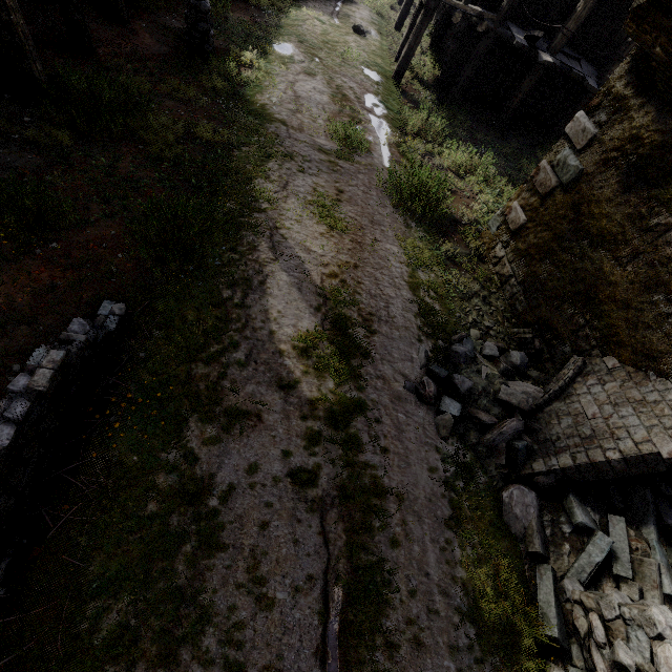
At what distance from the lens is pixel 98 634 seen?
2771 millimetres

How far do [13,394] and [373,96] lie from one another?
13.1m

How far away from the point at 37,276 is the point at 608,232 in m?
8.45

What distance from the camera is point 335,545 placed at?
11.8ft

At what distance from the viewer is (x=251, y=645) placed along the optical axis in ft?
9.70

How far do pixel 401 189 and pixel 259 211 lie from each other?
11.8ft

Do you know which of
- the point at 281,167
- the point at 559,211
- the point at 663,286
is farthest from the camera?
the point at 281,167

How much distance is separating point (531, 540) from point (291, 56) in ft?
48.4

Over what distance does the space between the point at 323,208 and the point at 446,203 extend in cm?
360

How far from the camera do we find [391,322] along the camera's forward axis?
568cm

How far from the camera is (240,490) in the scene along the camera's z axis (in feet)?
11.9

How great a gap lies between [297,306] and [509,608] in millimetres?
4569

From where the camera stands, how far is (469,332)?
21.0 ft

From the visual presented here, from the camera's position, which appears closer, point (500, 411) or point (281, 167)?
point (500, 411)

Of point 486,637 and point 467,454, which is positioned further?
point 467,454

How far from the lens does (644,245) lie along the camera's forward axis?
4801 mm

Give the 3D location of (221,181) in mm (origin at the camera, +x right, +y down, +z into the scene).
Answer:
(-2218, -2987, 6480)

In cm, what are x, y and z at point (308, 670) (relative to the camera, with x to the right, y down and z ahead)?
(-25, 297, 298)

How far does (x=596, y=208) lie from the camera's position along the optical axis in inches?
217

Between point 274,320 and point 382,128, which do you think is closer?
point 274,320

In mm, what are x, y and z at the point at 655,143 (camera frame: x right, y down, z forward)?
(4550, -2742, 4781)

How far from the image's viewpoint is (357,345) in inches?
205

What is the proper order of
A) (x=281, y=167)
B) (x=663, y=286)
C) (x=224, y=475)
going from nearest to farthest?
(x=224, y=475) < (x=663, y=286) < (x=281, y=167)
